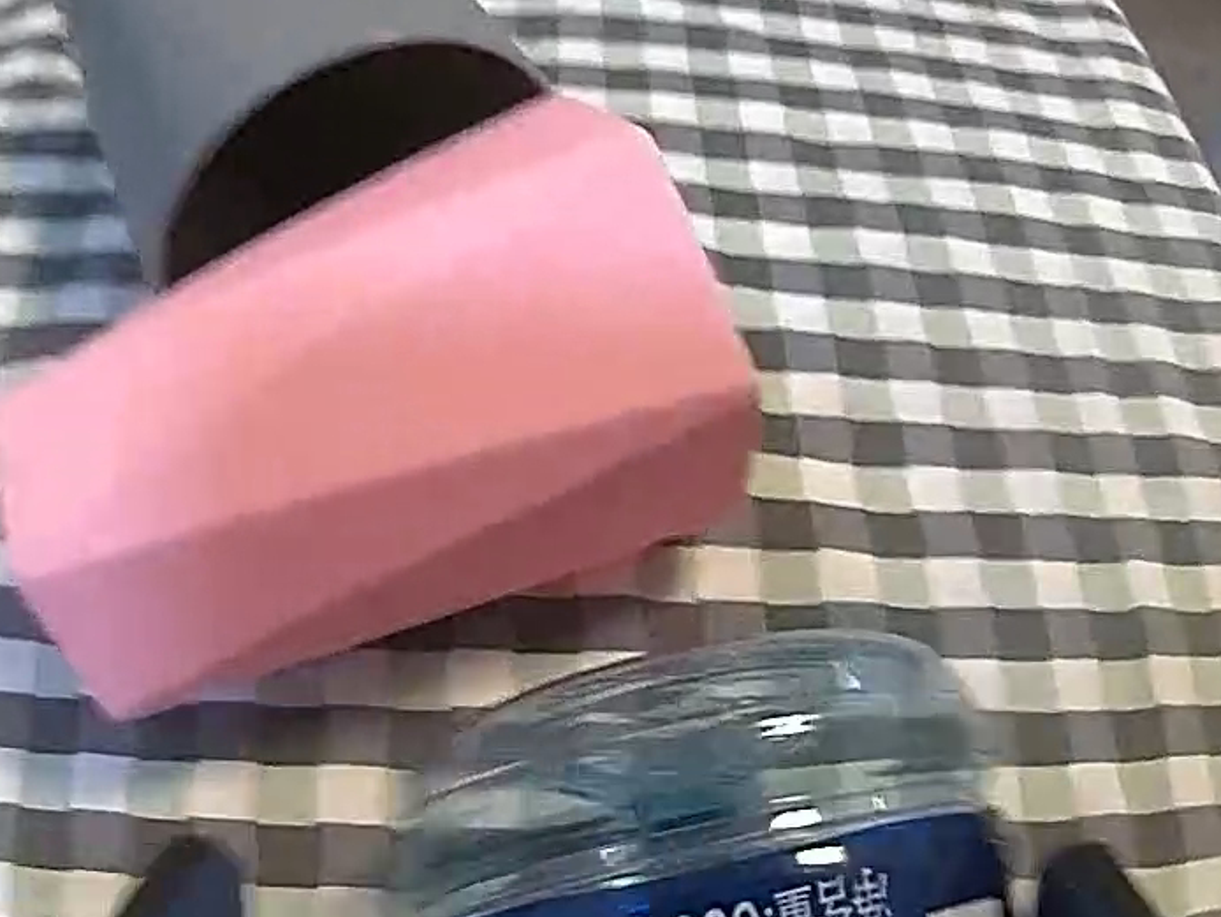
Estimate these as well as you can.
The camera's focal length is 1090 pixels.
Is the width of the pink block at (477, 381) smaller than 120 mm?
A. Yes B. No
A. Yes
Which direction in the image, down or up, should the pink block at (477, 381) be moved toward the blue bottle?
A. down B. up
A. down
Which horizontal direction does the pink block at (477, 381) take toward the blue bottle in this image, right or left?
A. right B. left
A. right
